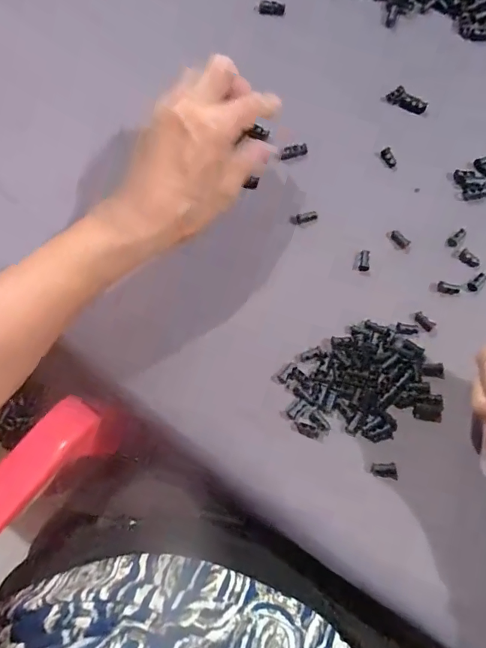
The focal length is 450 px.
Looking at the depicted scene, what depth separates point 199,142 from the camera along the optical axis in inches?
11.21

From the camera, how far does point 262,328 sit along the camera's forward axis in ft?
1.197

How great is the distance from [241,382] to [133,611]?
0.559 ft

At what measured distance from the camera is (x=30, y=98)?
47.3 centimetres

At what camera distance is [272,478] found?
1.152 feet

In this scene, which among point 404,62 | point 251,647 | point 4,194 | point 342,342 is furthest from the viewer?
point 4,194

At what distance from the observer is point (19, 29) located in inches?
17.58

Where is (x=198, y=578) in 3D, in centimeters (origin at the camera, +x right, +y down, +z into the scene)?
(-3.0, 17.0, 30.0)

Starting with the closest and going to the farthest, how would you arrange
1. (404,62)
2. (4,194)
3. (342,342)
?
(342,342), (404,62), (4,194)

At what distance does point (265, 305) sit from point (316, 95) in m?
0.208

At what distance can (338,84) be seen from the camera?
42.0 centimetres

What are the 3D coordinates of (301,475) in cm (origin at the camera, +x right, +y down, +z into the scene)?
(4.6, 11.7, 34.9)

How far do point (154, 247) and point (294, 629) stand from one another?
26.2 centimetres

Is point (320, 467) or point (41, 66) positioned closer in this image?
point (320, 467)

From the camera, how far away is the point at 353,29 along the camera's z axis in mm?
434

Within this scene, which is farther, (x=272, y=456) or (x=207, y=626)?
(x=272, y=456)

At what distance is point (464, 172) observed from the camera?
0.383m

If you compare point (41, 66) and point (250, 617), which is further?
point (41, 66)

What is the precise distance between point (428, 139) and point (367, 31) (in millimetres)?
129

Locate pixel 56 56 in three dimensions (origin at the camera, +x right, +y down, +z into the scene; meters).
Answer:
(-0.197, -0.282, 0.482)

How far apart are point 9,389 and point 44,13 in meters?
0.390

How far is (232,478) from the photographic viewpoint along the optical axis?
35.2 cm

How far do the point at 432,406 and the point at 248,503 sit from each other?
0.156 meters
